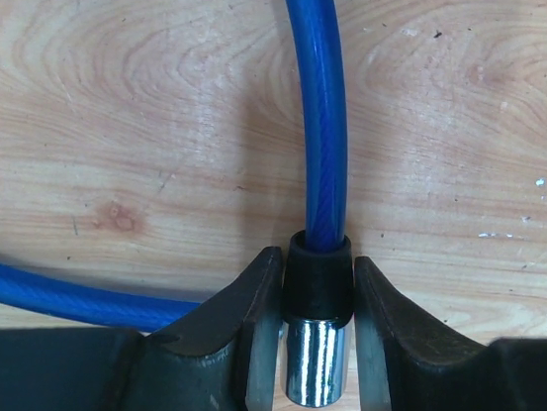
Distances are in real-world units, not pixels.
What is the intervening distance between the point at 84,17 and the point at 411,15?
0.302 ft

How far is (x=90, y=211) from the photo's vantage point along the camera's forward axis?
148 millimetres

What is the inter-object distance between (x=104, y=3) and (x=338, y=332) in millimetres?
116

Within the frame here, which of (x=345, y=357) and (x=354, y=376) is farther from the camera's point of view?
(x=354, y=376)

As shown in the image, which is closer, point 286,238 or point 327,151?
point 327,151

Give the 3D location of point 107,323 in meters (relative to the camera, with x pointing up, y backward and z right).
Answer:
(-0.041, -0.155, -0.057)

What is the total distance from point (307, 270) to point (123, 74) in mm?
79

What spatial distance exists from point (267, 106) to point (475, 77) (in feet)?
0.211

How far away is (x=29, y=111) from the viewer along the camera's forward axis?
13.6 centimetres

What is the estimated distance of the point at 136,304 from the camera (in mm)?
154

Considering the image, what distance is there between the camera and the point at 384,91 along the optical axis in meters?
0.128

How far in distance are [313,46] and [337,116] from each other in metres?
0.019

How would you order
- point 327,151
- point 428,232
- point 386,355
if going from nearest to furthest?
point 386,355 → point 327,151 → point 428,232

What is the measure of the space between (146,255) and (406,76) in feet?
0.342

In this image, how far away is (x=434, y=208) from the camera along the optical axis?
14.2 centimetres

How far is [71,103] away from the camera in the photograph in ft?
0.440

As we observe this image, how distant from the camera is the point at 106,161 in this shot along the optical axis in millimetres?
141

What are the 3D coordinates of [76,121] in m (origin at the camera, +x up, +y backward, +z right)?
(0.025, -0.136, -0.059)

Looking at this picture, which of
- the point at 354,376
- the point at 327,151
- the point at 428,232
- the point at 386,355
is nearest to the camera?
the point at 386,355

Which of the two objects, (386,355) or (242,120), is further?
(242,120)

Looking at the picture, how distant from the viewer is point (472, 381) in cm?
3.8

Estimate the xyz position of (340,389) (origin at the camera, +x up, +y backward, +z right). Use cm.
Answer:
(-6.2, -14.1, 2.3)

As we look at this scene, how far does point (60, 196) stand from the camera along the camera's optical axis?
0.146 m
